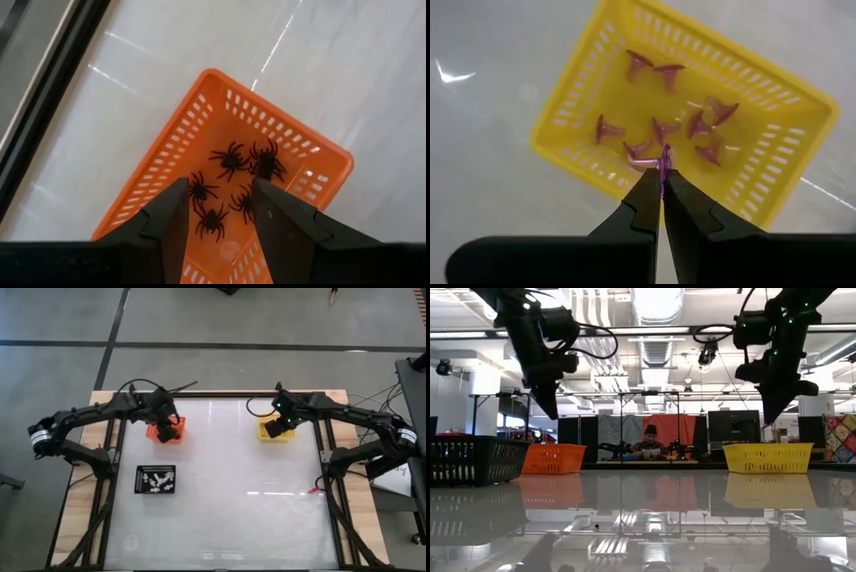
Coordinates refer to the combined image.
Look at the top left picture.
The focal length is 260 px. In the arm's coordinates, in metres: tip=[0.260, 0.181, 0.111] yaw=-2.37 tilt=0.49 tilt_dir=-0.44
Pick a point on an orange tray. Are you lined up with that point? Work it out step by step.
Orange tray: at (172, 154)
Where the gripper would land: (234, 180)
Gap right in the picture ≈ -0.047 m
Gap up in the picture ≈ 0.022 m
Picture right, in the arm's axes = (cos(yaw), sin(yaw)) = (cos(-2.37), sin(-2.37)) = (-0.717, -0.697)
Picture up, in the arm's axes = (-sin(yaw), cos(yaw)) = (0.697, -0.717)
Move = gap right * picture right + gap up * picture up = -0.047 * (-0.717, -0.697) + 0.022 * (0.697, -0.717) = (0.049, 0.017) m
Target = tip + move = (0.260, 0.181) + (0.049, 0.017) = (0.309, 0.198) m
Length of the move = sqrt(0.049^2 + 0.017^2) = 0.052 m
Lined up (within 0.02 m)? 0.052 >= 0.02, so no
